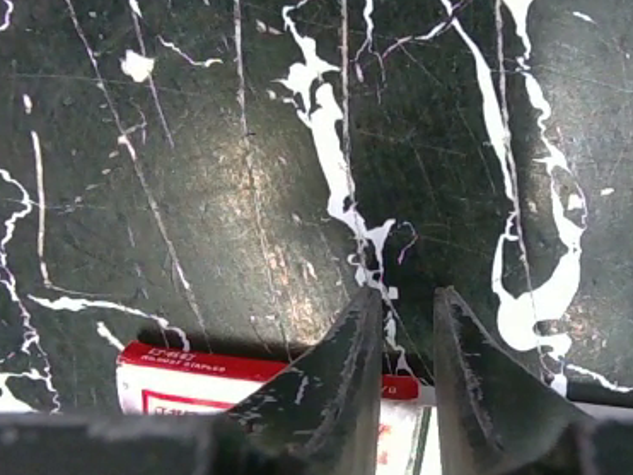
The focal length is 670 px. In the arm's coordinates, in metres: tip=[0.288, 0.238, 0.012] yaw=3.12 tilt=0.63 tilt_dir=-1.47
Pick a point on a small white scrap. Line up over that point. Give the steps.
Small white scrap: at (135, 64)
Going straight down, the gripper lands at: (411, 305)
Offset right in the picture ~ -0.058 m
Offset up in the picture ~ 0.054 m
Picture right, in the arm's axes = (cos(yaw), sin(yaw)) = (cos(3.12), sin(3.12)) = (-1.000, 0.022)
Picture up, in the arm's axes = (-sin(yaw), cos(yaw)) = (-0.022, -1.000)
Move = offset right * picture right + offset up * picture up = -0.058 * (-1.000, 0.022) + 0.054 * (-0.022, -1.000) = (0.057, -0.055) m
Goal = tip + move = (0.288, 0.238) + (0.057, -0.055) = (0.345, 0.183) m
Length of the move = sqrt(0.057**2 + (-0.055)**2) = 0.079 m
Lined up before the move (within 0.02 m)? 0.079 >= 0.02, so no
